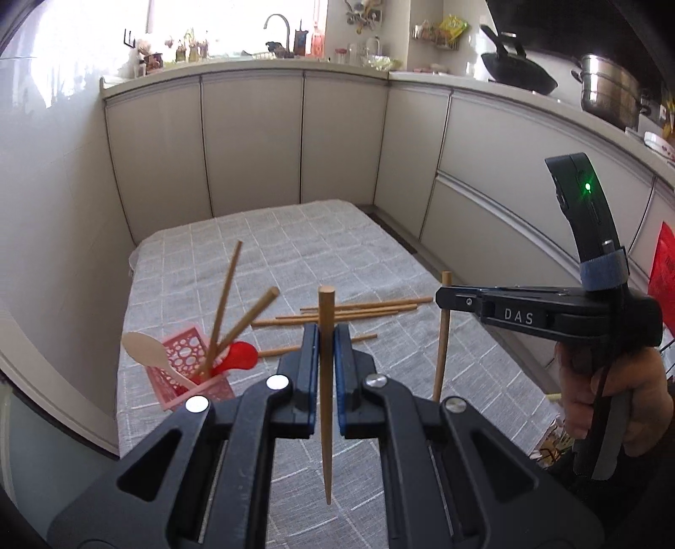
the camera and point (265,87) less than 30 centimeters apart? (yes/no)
No
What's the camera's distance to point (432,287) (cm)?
47.5
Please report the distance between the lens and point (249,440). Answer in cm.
4.8
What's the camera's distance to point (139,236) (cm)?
90.7
